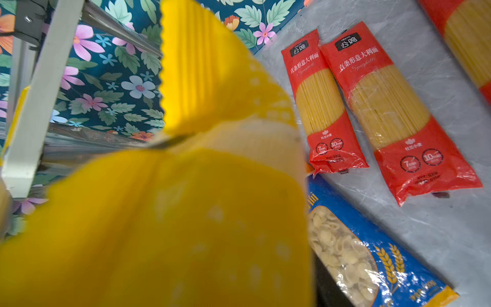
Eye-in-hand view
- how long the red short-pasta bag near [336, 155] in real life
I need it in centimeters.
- Somewhere around 27.7 cm.
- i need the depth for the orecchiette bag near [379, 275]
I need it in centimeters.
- About 22.9 cm.
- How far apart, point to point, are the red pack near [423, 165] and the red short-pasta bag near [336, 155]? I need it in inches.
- About 4.2 in apart.
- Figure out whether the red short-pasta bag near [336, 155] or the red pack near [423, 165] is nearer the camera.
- The red pack is closest.
